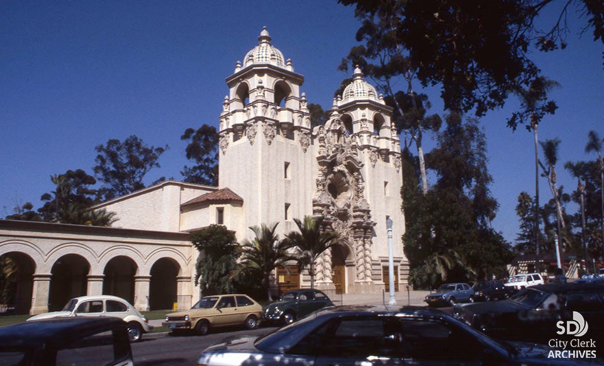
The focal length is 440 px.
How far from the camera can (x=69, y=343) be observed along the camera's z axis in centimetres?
430

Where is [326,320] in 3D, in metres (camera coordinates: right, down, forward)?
(0.29, 1.60, 5.10)

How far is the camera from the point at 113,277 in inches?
1139

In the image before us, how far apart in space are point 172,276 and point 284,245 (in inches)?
386

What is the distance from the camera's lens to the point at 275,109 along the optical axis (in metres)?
32.5

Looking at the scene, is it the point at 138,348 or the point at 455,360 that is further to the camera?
the point at 138,348

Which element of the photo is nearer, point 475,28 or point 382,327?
point 382,327

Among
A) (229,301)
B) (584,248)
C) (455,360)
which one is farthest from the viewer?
(584,248)

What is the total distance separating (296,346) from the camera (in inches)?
195

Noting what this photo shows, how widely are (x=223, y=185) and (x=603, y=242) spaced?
50887mm

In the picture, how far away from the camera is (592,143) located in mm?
55531

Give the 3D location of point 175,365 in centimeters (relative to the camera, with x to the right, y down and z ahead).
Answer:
(-285, 412, 985)

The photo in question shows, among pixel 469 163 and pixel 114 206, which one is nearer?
pixel 114 206

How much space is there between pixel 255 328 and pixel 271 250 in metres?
7.54

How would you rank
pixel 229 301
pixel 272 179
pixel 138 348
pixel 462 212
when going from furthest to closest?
pixel 462 212 > pixel 272 179 > pixel 229 301 > pixel 138 348

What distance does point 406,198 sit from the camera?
136 feet

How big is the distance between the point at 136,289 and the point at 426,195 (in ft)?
84.4

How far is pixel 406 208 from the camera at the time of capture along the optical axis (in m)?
41.2

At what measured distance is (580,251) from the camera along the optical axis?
217 feet

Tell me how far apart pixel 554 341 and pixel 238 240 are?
24.1 metres

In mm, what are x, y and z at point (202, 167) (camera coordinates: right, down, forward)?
(-14386, -2192, 63406)

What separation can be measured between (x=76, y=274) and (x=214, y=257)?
8570 mm

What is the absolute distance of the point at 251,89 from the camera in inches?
1298
